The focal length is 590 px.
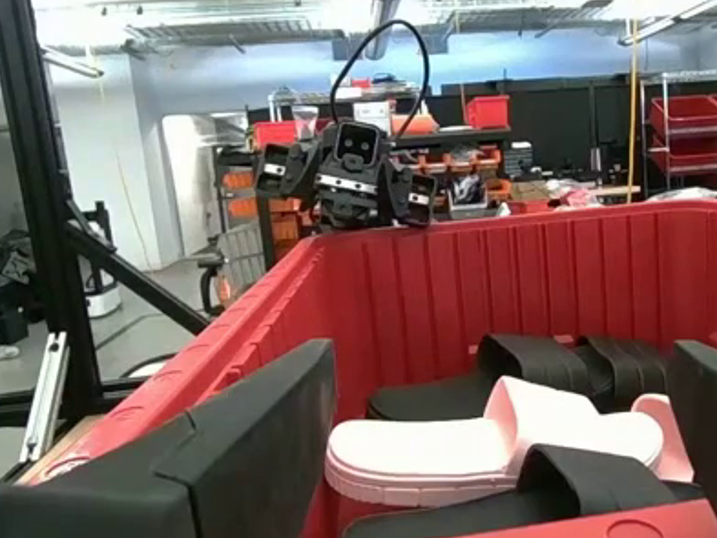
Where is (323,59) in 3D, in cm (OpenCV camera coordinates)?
(-29.0, -188.3, 535.3)

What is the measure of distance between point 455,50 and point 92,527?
548.1 centimetres

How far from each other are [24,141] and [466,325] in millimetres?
540

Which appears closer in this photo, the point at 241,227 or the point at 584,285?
the point at 584,285

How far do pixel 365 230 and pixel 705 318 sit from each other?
0.376 metres

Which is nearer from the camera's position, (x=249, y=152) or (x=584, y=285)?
(x=584, y=285)

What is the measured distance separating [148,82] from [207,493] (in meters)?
5.825

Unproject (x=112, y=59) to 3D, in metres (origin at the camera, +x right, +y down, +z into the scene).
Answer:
(-2.076, -1.801, 5.345)

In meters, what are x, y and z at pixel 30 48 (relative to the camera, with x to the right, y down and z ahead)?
(-0.364, -0.249, 0.713)

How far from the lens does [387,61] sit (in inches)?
204.99

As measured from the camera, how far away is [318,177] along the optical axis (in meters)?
0.597

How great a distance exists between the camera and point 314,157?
0.580 metres

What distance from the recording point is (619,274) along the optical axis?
61.3 centimetres

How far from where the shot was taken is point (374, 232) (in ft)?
1.974

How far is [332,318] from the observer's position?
57.5 centimetres

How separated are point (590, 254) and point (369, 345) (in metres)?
0.255

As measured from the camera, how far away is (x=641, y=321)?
62.0 centimetres

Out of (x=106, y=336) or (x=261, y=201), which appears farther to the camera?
(x=106, y=336)

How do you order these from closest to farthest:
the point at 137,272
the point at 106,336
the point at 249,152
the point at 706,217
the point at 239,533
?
1. the point at 239,533
2. the point at 706,217
3. the point at 137,272
4. the point at 249,152
5. the point at 106,336

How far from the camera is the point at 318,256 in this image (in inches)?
21.33

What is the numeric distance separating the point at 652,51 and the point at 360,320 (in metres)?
5.662

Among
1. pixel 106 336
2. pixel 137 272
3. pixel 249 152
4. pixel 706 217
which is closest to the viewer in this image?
pixel 706 217

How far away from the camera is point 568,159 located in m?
4.653
